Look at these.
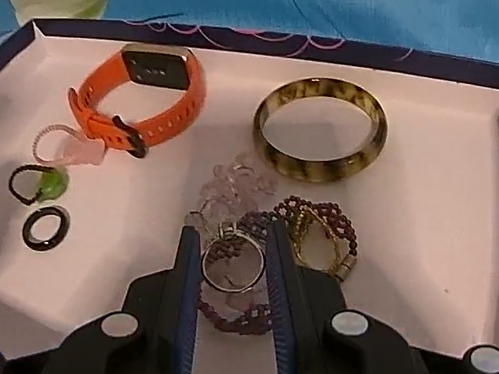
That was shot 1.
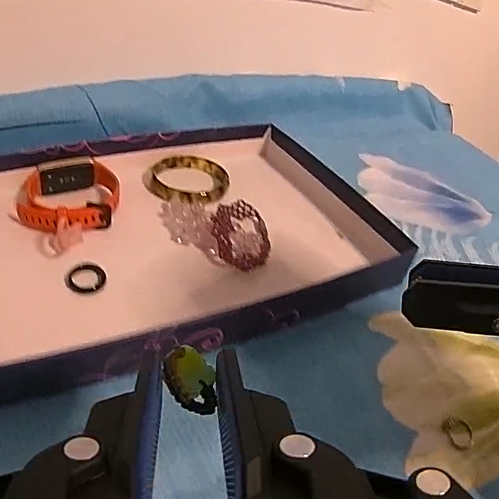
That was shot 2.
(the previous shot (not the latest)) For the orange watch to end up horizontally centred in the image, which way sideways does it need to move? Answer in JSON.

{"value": "right"}

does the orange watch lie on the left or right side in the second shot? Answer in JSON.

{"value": "left"}

